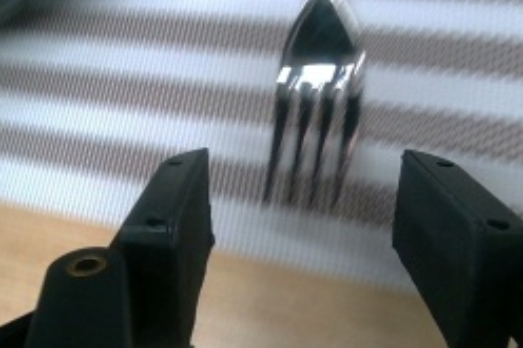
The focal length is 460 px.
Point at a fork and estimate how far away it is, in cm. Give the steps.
Position in the image: (323, 55)
Edge pixels: (284, 55), (361, 64)
Apparent size = √((361 - 284)² + (64 - 55)²) = 78 px
Real size ≈ 2.3 cm
Depth = focal length · real size / apparent size = 460 · 2.3 / 78 = 13.6 cm
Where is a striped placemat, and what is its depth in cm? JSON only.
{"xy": [30, 114], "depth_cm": 15.7}
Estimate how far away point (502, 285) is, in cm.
7.0
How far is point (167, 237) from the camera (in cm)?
7.0
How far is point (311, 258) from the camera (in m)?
0.12
